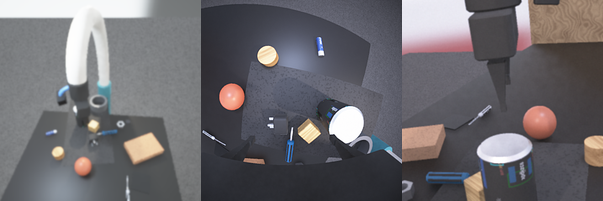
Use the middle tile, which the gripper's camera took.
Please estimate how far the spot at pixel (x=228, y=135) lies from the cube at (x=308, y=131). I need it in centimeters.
25.5
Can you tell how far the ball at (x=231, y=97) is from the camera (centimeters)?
20.1
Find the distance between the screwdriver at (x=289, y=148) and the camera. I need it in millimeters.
269
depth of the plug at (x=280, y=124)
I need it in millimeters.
236
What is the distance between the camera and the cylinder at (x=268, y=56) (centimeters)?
22.1
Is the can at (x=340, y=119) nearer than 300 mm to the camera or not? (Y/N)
Y
